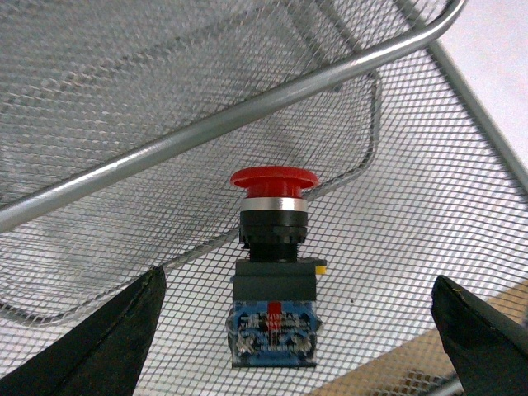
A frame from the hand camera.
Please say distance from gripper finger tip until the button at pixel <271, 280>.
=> 2.2 centimetres
